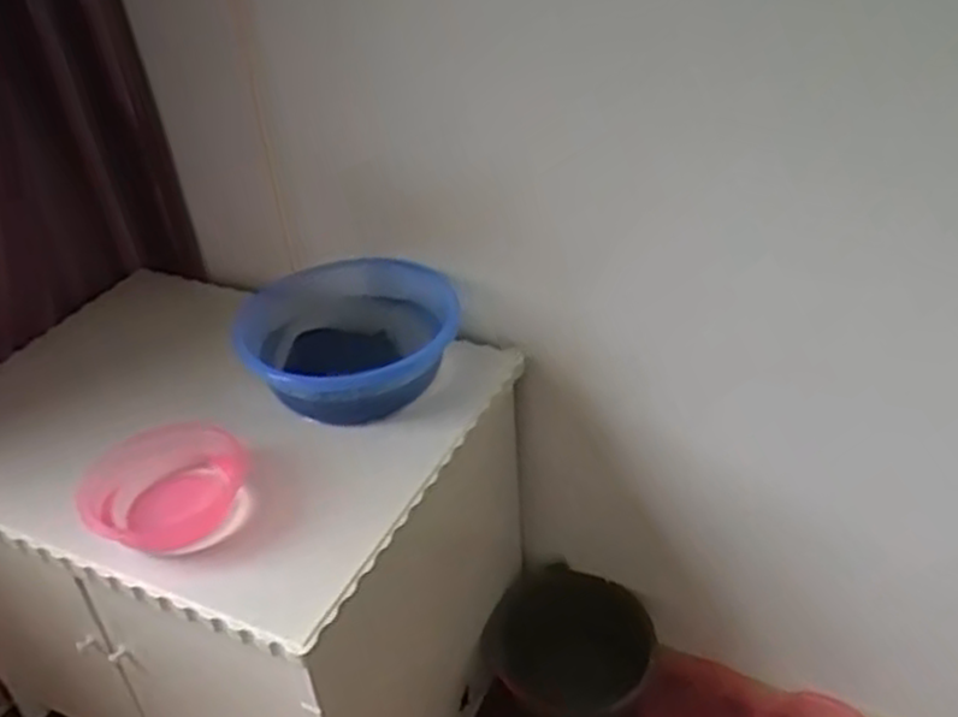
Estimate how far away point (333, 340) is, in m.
1.304
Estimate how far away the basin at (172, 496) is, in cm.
112.8
